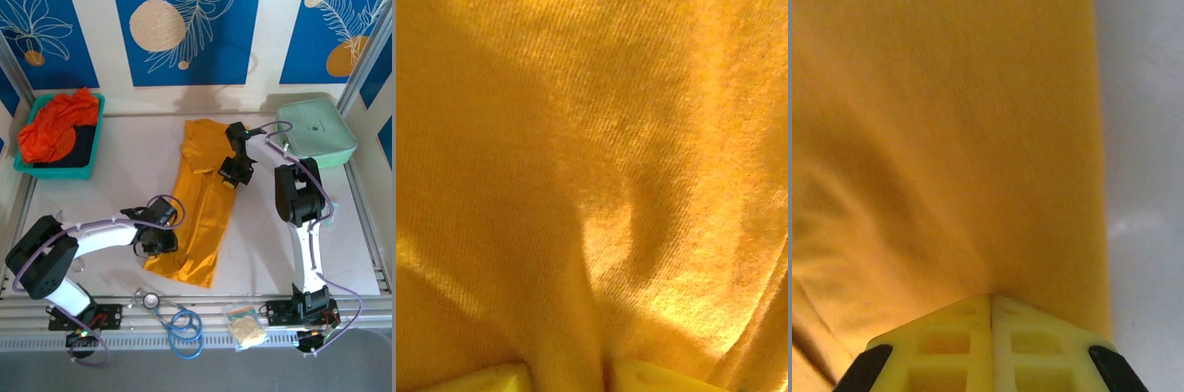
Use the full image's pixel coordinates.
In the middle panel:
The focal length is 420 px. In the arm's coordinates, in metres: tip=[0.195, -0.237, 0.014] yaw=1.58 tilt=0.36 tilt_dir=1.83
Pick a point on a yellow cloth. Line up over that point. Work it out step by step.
Yellow cloth: pixel (562, 181)
Going straight down, the gripper lands at: (560, 379)
Gap right in the picture ≈ -0.001 m
Gap up in the picture ≈ 0.046 m
Picture right, in the arm's axes = (cos(yaw), sin(yaw)) = (cos(1.58), sin(1.58)) = (-0.009, 1.000)
Picture up, in the arm's axes = (-sin(yaw), cos(yaw)) = (-1.000, -0.009)
Move = gap right * picture right + gap up * picture up = -0.001 * (-0.009, 1.000) + 0.046 * (-1.000, -0.009) = (-0.046, -0.001) m
Target = tip + move = (0.195, -0.237) + (-0.046, -0.001) = (0.149, -0.238) m
Length of the move = sqrt((-0.046)^2 + (-0.001)^2) = 0.046 m
Lined up before the move (within 0.02 m)? 0.046 >= 0.02, so no
